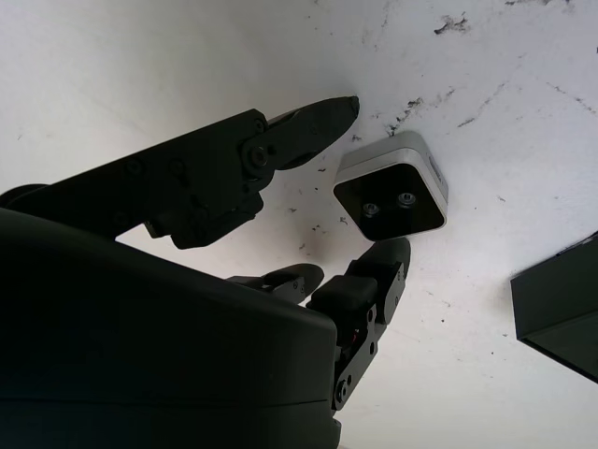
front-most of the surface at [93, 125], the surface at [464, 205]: the surface at [464, 205]
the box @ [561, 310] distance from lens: 164 millimeters
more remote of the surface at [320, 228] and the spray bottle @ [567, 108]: spray bottle not visible
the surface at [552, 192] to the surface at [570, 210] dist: 14 millimeters
